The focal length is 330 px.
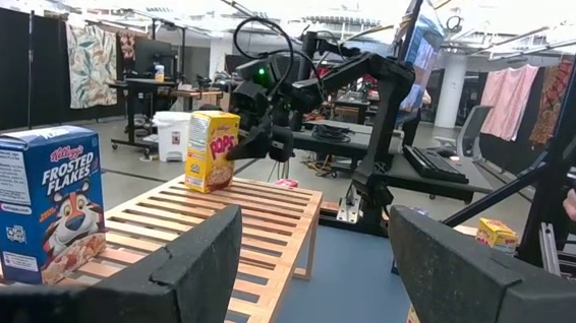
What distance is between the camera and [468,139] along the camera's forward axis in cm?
349.7

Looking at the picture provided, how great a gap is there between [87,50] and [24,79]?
1072 mm

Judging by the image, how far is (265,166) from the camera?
392.3 centimetres

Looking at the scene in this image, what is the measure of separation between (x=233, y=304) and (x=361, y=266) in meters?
0.452

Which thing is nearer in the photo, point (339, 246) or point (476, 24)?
point (339, 246)

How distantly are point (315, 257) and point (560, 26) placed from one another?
577.1 centimetres

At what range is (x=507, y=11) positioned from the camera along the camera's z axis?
184.87 inches

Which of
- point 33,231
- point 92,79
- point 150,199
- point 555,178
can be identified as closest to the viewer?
point 33,231

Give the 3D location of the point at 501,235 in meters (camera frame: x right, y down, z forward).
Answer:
(0.392, 0.136, 0.602)

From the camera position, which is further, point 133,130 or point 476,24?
point 476,24

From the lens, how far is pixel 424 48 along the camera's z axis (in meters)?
1.198

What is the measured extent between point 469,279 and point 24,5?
6382 millimetres

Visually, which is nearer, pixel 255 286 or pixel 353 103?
pixel 255 286

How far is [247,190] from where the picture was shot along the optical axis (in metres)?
0.552

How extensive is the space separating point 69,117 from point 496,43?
6667 mm

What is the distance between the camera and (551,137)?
2.275 ft

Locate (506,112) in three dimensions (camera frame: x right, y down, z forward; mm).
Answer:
(3313, -749, 4969)

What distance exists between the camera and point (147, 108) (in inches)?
187.05

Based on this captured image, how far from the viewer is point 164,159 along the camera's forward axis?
406.4 cm

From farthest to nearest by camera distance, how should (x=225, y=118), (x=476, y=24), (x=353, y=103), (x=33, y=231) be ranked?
1. (x=476, y=24)
2. (x=353, y=103)
3. (x=225, y=118)
4. (x=33, y=231)

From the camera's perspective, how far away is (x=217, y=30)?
5543 mm

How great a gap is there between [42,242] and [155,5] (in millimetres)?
6099

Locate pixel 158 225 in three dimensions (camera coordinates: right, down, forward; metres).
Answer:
(-0.157, 0.078, 0.397)
